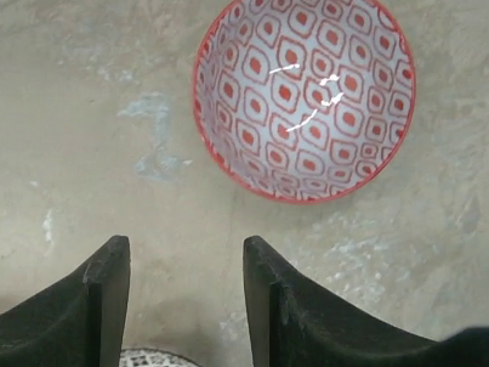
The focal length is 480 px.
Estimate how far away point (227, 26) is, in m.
0.254
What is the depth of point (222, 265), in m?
0.311
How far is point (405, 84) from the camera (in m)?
0.249
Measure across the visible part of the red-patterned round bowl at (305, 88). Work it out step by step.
Physical size ≈ 11.7 cm
Edges: (192, 88), (415, 88)
Size in the image = 415 - 192 = 223 px
